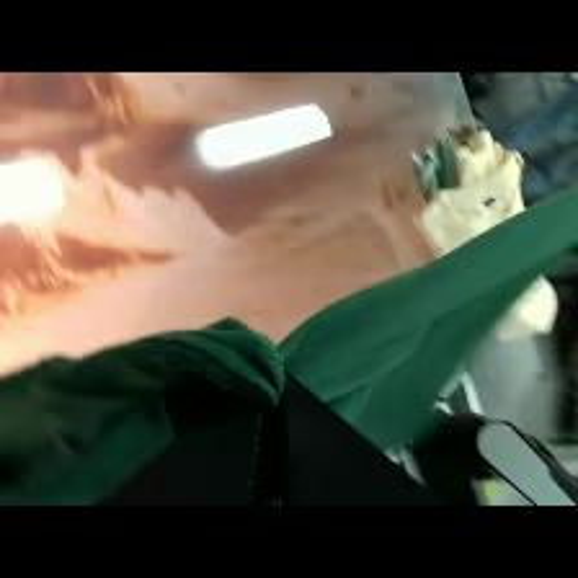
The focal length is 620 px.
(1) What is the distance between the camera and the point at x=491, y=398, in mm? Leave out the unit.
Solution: 1062
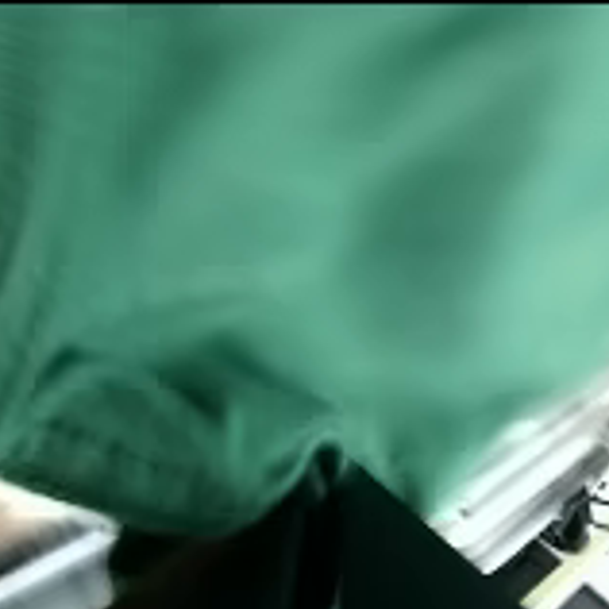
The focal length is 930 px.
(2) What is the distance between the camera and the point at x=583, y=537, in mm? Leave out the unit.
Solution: 687
